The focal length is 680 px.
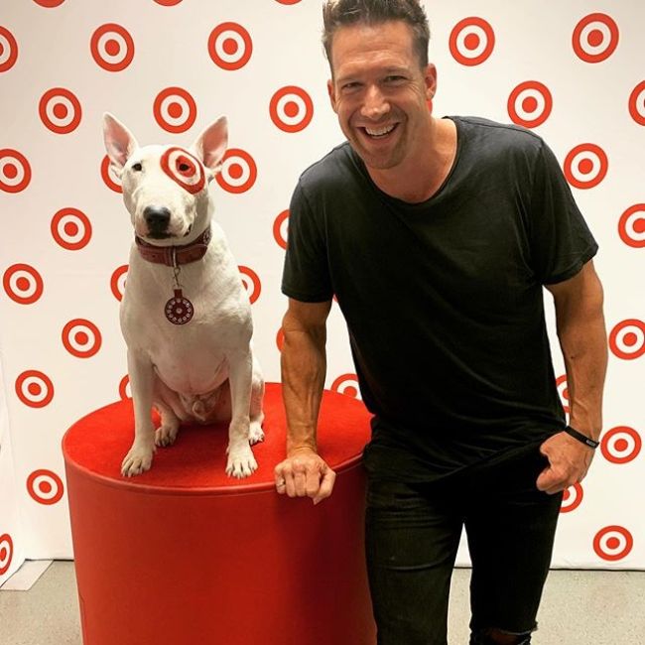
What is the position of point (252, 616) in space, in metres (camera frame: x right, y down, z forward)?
(-0.12, 0.50, 1.16)

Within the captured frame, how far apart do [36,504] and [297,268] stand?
55.1 inches

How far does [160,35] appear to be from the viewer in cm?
174

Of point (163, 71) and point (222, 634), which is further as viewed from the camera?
point (163, 71)

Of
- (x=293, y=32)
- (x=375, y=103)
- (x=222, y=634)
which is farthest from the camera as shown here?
(x=293, y=32)

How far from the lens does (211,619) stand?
1.15 m

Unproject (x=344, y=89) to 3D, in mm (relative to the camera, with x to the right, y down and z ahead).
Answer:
(33, -345, 1006)

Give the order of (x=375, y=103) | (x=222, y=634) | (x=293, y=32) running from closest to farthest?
(x=375, y=103), (x=222, y=634), (x=293, y=32)

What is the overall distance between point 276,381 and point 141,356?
0.74 metres

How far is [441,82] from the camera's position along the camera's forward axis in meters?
1.75

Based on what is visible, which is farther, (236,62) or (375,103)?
(236,62)

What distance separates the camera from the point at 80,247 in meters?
1.87

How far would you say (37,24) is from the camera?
1.75 m

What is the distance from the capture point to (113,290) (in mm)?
1898

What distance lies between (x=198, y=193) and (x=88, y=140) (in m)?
0.89

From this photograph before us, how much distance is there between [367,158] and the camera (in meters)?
1.04

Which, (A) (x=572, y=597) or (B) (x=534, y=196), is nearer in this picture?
(B) (x=534, y=196)

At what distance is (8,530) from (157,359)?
1211 millimetres

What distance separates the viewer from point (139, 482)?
1146 mm

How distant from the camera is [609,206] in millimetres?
1789

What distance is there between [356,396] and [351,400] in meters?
0.35

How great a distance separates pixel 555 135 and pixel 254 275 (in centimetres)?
87

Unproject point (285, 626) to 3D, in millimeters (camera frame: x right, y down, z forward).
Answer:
(-65, 530, 1185)
